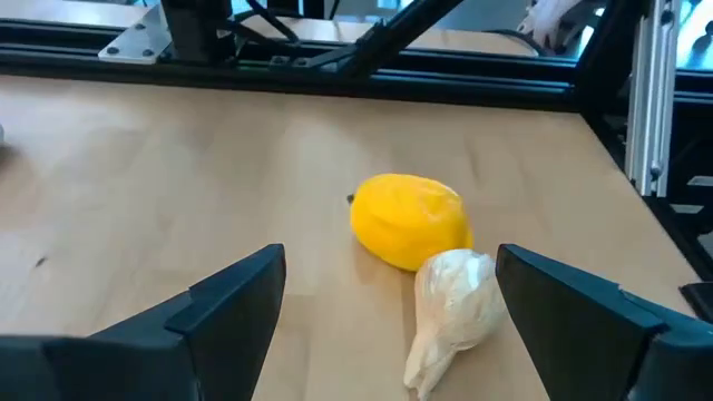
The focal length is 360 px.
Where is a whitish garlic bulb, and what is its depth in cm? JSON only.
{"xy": [457, 291], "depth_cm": 15.7}
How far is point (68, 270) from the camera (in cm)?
19.4
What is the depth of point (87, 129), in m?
0.278
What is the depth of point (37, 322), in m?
0.173
